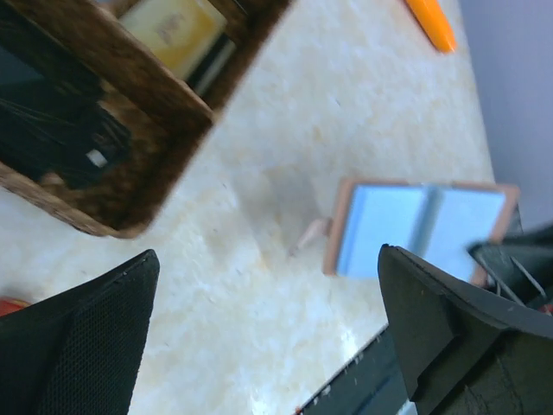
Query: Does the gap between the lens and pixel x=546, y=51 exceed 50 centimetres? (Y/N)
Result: Y
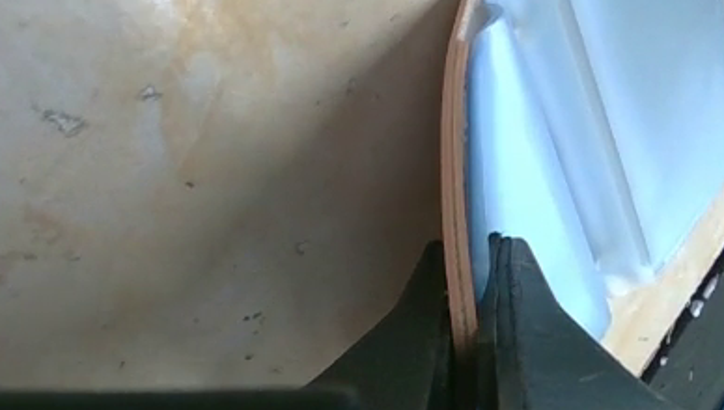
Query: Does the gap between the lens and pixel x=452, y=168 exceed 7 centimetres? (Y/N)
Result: Y
